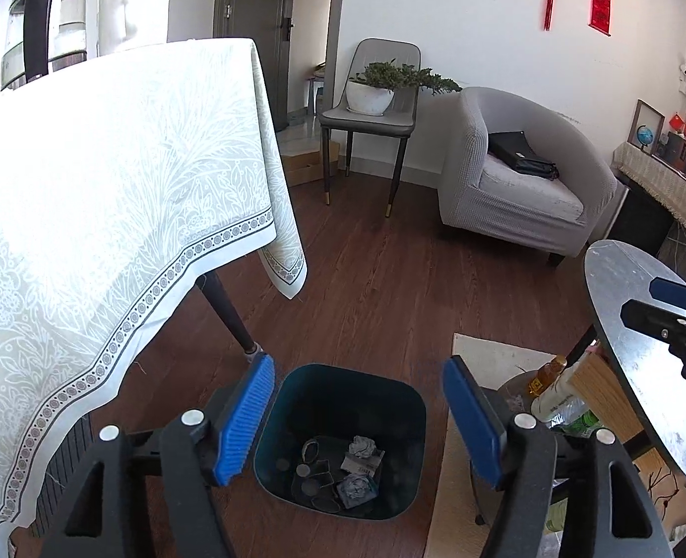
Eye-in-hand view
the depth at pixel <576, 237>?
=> Roughly 997 millimetres
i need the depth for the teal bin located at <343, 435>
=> Roughly 609 millimetres
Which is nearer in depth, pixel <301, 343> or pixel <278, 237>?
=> Pixel <278, 237>
